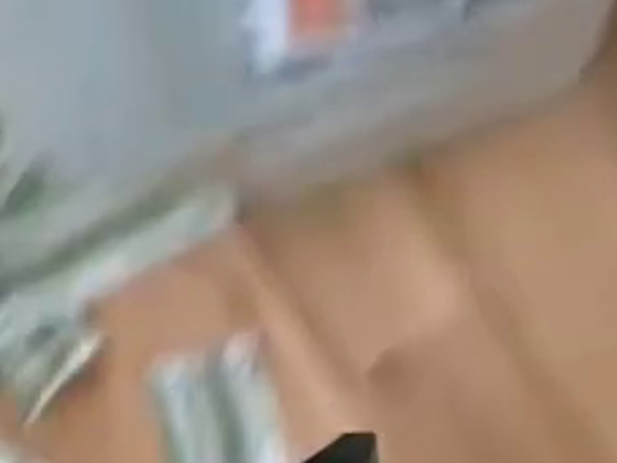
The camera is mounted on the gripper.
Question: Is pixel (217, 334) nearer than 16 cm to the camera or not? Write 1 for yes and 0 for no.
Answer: 0

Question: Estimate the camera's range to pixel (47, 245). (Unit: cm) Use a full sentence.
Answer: The range from the camera to pixel (47, 245) is 27.9 cm.

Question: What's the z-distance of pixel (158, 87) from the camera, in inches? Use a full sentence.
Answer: The distance from the camera to pixel (158, 87) is 10.5 in.

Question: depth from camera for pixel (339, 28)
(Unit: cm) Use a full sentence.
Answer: From the lens, pixel (339, 28) is about 25.3 cm away.

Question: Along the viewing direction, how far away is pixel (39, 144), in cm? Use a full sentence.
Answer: Looking through the camera, pixel (39, 144) is about 19.0 cm away.

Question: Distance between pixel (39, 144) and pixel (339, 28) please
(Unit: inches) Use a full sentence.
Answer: The straight-line distance between pixel (39, 144) and pixel (339, 28) is 3.8 in.

